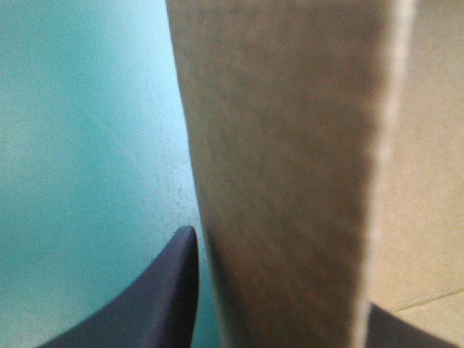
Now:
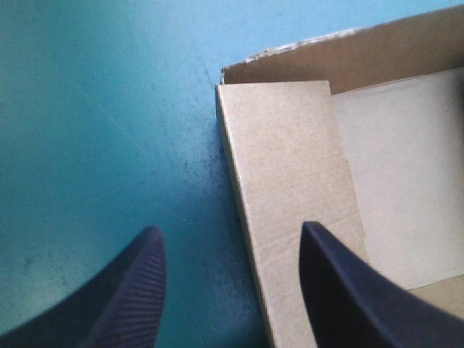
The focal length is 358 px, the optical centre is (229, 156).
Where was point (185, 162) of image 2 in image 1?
[180, 187]
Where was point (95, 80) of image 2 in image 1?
[116, 119]
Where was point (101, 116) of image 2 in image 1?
[117, 146]
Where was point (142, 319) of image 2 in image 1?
on the gripper
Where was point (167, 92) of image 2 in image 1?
[171, 132]
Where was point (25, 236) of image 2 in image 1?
[41, 237]
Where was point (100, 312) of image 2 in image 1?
on the gripper
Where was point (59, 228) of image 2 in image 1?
[70, 233]
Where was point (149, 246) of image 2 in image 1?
on the gripper
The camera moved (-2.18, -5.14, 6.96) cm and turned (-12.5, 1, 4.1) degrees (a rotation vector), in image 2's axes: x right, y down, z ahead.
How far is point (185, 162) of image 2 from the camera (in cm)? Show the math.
Match in image 1: (180, 187)
Lens distortion: small
Without the rotation = (180, 187) rotated by (12.5, -1, -4.1) degrees = (173, 112)
Disparity in y = 112 - 162 = -50 px
Pixels from centre = 112 - 156 = -44 px
Depth = (focal length * move down - pixels from centre * move ahead) / disparity = (358 * (-5.14) - (-44) * 6.96) / (-50) = (-1840.12 - (-306.24)) / (-50) = -1533.88 / (-50) = 30.7 cm
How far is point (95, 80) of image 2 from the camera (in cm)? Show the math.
Match in image 1: (116, 119)
Lens distortion: small
Without the rotation = (116, 119) rotated by (12.5, -1, -4.1) degrees = (98, 46)
Disparity in y = 46 - 80 = -34 px
Pixels from centre = 46 - 156 = -110 px
Depth = (focal length * move down - pixels from centre * move ahead) / disparity = (358 * (-5.14) - (-110) * 6.96) / (-34) = (-1840.12 - (-765.6)) / (-34) = -1074.52 / (-34) = 31.6 cm
